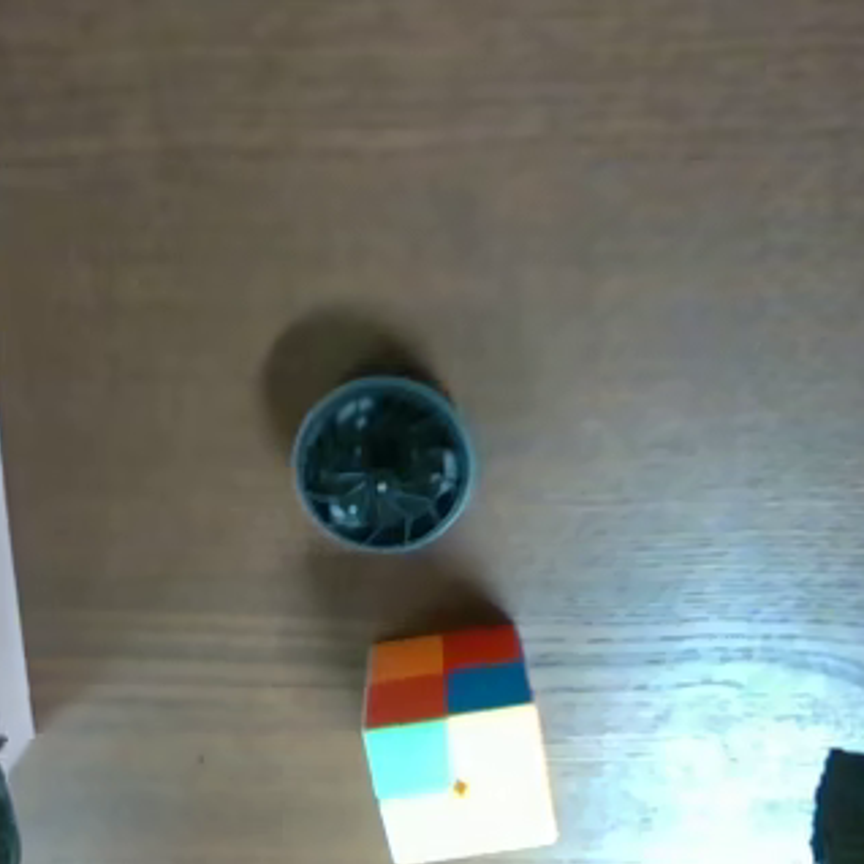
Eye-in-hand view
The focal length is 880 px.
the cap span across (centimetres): 5.1
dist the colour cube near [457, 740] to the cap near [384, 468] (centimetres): 8.1
